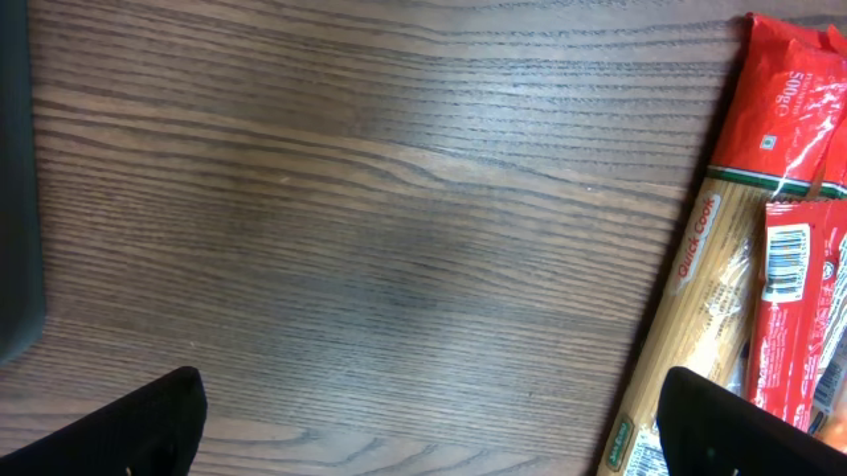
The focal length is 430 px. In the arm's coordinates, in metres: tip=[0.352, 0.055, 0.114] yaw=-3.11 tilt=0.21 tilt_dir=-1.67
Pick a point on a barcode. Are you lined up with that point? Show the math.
Barcode: pixel (786, 266)
Going straight down, the gripper lands at: (416, 247)
Offset right in the image ≈ 0.152 m
Offset up in the image ≈ 0.004 m
Image right, in the arm's axes = (cos(yaw), sin(yaw)) = (cos(-3.11), sin(-3.11)) = (-1.000, -0.032)
Image up, in the arm's axes = (-sin(yaw), cos(yaw)) = (0.032, -1.000)
Move = offset right · image right + offset up · image up = 0.152 · (-1.000, -0.032) + 0.004 · (0.032, -1.000) = (-0.152, -0.009) m
Target = tip + move = (0.352, 0.055) + (-0.152, -0.009) = (0.200, 0.046) m
Distance to move = √((-0.152)² + (-0.009)²) = 0.152 m
Lined up (within 0.02 m)? 0.152 ≥ 0.02, so no
